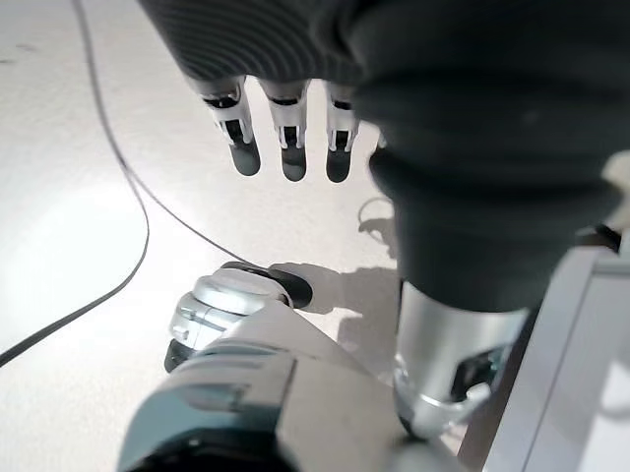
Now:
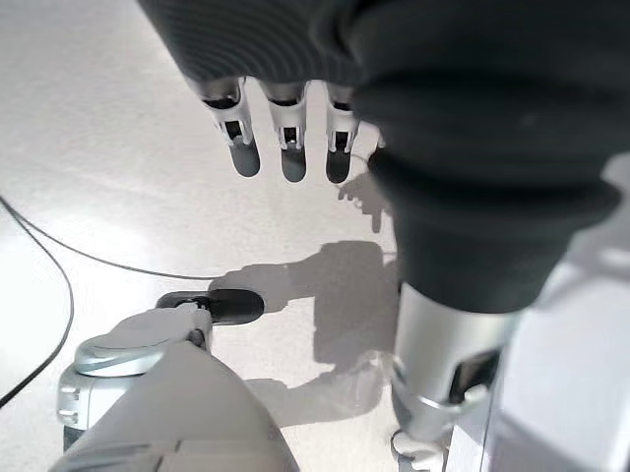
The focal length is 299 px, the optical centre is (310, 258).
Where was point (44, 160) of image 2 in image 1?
[161, 126]
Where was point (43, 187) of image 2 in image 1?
[155, 147]
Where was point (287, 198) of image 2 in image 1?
[356, 201]
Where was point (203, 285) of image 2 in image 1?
[263, 262]
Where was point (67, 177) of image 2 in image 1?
[176, 143]
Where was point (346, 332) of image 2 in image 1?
[385, 343]
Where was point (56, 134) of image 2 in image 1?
[176, 106]
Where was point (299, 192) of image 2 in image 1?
[368, 198]
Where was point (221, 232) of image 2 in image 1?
[290, 219]
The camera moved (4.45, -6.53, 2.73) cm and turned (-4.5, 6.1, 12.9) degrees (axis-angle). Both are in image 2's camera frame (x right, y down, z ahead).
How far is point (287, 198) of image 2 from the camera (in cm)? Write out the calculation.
Same point in image 1: (356, 201)
Lens distortion: small
Corrected for the turn = (356, 201) rotated by (4.5, -6.1, -12.9) degrees = (308, 172)
Parallax in y = 172 - 198 = -26 px
Pixels from centre = 172 - 258 = -86 px
Depth = (focal length × move down - pixels from centre × move ahead) / parallax = (299 × (-6.53) - (-86) × 2.73) / (-26) = (-1952.47 - (-234.78)) / (-26) = -1717.69 / (-26) = 66.1 cm
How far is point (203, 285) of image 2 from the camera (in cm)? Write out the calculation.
Same point in image 1: (263, 262)
Lens distortion: small
Corrected for the turn = (263, 262) rotated by (4.5, -6.1, -12.9) degrees = (229, 253)
Parallax in y = 253 - 285 = -32 px
Pixels from centre = 253 - 258 = -5 px
Depth = (focal length × move down - pixels from centre × move ahead) / parallax = (299 × (-6.53) - (-5) × 2.73) / (-32) = (-1952.47 - (-13.65)) / (-32) = -1938.82 / (-32) = 60.6 cm
